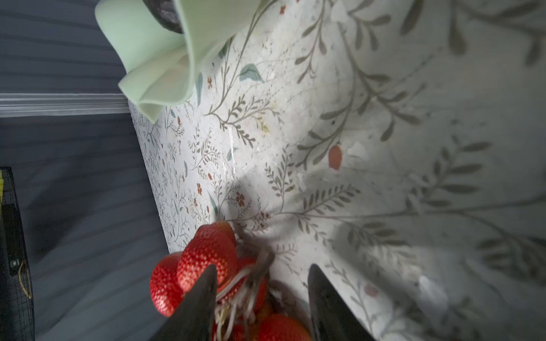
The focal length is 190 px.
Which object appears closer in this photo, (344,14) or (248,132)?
(344,14)

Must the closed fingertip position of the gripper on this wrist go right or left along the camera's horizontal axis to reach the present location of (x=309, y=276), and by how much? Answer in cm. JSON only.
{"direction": "right", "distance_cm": 2.3}

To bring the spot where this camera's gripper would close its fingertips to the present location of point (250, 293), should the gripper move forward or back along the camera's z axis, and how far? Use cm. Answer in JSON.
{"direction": "forward", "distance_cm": 1.9}

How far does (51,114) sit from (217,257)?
2.726 feet

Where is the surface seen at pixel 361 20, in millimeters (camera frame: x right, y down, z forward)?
(36, -51, 70)

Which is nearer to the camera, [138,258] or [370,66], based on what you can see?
[370,66]

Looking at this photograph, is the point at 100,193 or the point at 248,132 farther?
the point at 100,193

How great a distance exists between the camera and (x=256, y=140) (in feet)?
0.446

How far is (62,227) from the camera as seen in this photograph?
533 millimetres

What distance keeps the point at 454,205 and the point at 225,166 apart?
15.4cm

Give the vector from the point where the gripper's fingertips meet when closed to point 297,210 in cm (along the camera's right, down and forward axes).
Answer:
(2.1, -2.5, 2.2)

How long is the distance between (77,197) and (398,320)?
30.84 inches

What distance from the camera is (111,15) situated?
0.153 metres

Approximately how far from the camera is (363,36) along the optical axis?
0.071 meters

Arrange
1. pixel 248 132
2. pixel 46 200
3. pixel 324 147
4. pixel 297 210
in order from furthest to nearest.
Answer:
pixel 46 200
pixel 248 132
pixel 297 210
pixel 324 147

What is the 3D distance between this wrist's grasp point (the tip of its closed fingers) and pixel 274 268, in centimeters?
6.1

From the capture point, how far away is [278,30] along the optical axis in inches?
3.98

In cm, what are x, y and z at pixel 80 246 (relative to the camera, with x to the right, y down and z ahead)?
(-51.8, 21.2, 53.9)

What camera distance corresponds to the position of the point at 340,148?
0.285 feet

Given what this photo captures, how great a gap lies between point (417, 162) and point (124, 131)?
85.0 centimetres

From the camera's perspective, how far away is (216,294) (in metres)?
0.074

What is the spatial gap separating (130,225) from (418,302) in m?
0.737

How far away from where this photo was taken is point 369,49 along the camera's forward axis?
7.0 centimetres

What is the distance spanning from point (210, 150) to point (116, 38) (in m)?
0.114

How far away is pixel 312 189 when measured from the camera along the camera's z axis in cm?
10.4

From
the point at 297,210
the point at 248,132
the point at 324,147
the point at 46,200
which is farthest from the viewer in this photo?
the point at 46,200

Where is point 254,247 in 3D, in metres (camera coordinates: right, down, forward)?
(-0.008, 0.066, 0.167)
